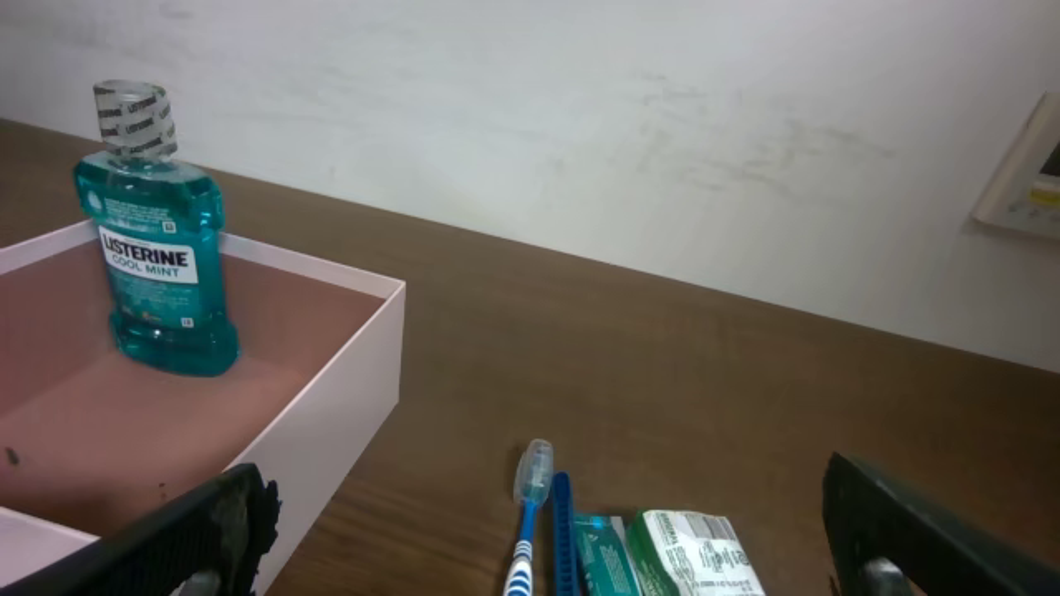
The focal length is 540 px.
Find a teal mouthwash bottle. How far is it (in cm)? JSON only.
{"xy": [149, 196], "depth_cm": 28.4}
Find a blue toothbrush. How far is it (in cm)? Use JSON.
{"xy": [535, 464], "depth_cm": 30.9}
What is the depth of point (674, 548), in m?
0.259
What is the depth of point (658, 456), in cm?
36.5
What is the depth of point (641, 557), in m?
0.268
